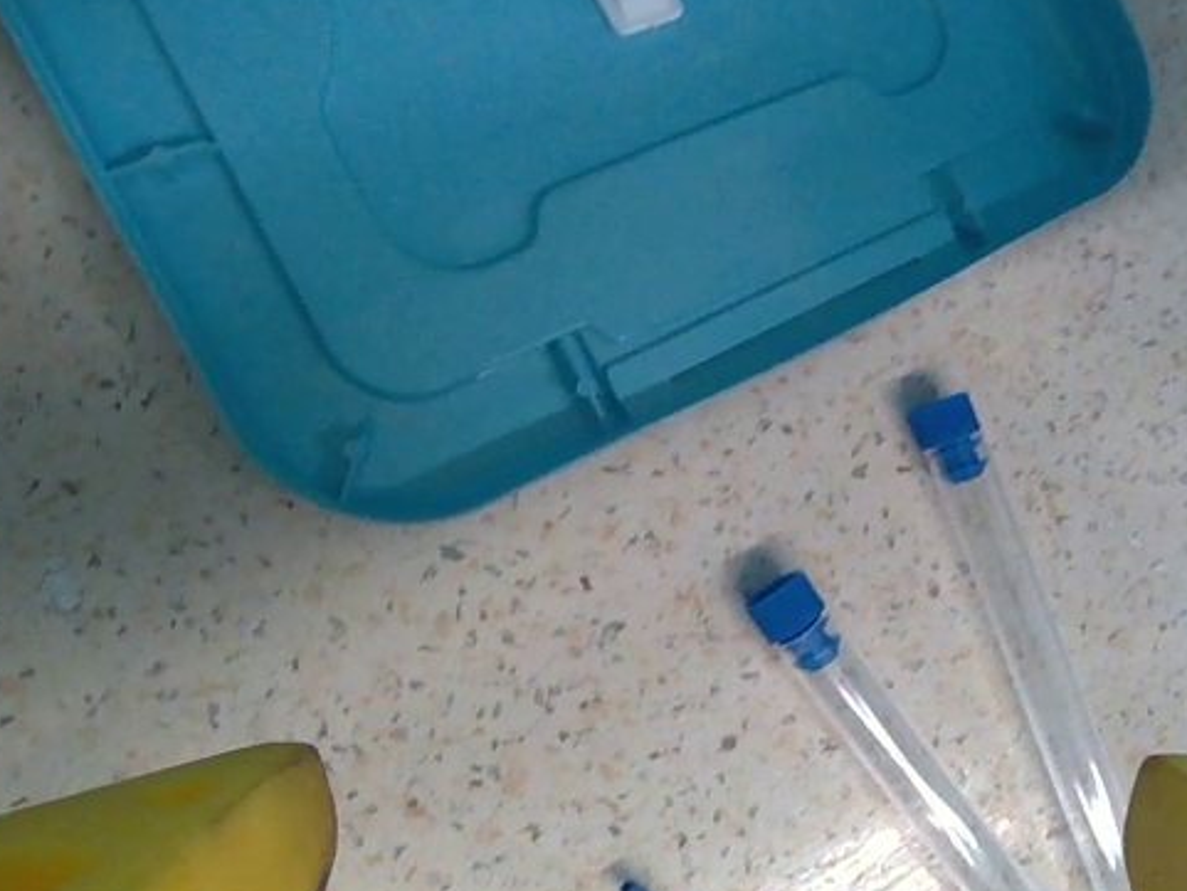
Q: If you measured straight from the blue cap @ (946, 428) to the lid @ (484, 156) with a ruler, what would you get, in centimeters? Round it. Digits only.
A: 12
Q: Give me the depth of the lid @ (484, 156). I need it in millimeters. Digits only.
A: 211
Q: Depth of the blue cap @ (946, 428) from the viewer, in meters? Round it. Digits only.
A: 0.23
